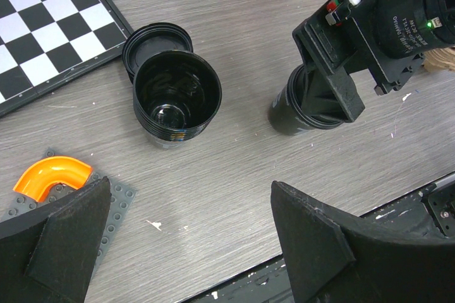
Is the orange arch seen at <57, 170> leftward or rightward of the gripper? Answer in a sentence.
The lateral correction needed for the orange arch seen at <57, 170> is to the left.

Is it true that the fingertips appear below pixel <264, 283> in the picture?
No.

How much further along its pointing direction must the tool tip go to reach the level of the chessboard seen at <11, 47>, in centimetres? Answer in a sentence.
The remaining forward travel before the fingers are even with the chessboard seen at <11, 47> is 25.2 cm.

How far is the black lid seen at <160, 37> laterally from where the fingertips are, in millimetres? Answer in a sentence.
Relative to the jaws, the side-to-side position of the black lid seen at <160, 37> is 45 mm left.

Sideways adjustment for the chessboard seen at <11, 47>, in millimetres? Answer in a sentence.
The TCP must translate sideways to align with the chessboard seen at <11, 47>, by 239 mm left.

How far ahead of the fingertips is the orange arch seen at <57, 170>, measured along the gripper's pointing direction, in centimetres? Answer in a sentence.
The orange arch seen at <57, 170> lies ahead of the gripper tips, along the gripper axis, by 11.1 cm.

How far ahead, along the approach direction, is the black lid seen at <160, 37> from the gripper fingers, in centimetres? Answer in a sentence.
Looking down the gripper's axis, the fingertips are behind the black lid seen at <160, 37> by 28.0 cm.

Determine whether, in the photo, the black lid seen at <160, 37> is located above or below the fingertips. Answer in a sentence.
In the photo, the black lid seen at <160, 37> is above the fingertips.

